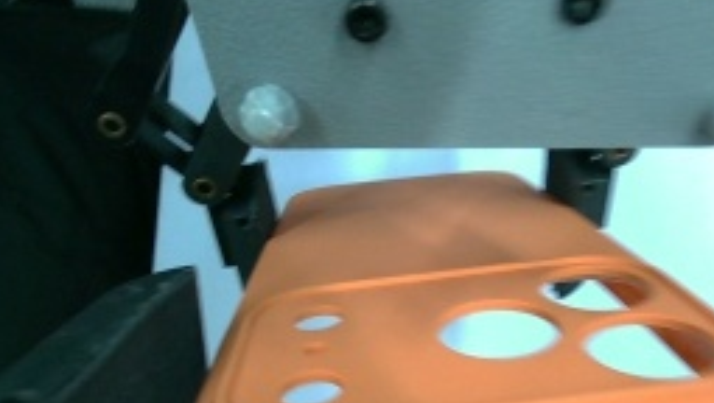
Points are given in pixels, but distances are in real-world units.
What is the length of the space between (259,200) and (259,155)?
11.1 centimetres

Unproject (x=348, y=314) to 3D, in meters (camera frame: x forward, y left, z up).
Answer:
(0.095, 0.001, -0.018)

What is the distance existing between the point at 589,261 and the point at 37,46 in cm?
34.0

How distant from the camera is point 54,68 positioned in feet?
1.110

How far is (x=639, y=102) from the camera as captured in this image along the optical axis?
2.30 inches

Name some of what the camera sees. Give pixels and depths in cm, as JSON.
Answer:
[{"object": "orange phone case", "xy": [483, 390], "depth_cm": 7.0}]

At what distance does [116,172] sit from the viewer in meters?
0.306

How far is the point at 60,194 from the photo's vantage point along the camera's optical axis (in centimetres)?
27.5

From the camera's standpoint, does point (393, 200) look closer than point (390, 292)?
No

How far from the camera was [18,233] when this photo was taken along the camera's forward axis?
0.825ft

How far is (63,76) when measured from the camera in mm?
335

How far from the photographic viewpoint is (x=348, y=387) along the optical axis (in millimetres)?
74

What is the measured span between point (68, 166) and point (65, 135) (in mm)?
20

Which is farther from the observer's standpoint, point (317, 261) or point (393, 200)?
point (393, 200)

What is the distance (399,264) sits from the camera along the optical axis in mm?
112

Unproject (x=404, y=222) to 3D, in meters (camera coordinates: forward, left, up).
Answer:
(0.137, -0.011, -0.005)

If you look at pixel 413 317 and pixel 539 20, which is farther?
pixel 413 317

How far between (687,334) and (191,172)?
9.5 centimetres
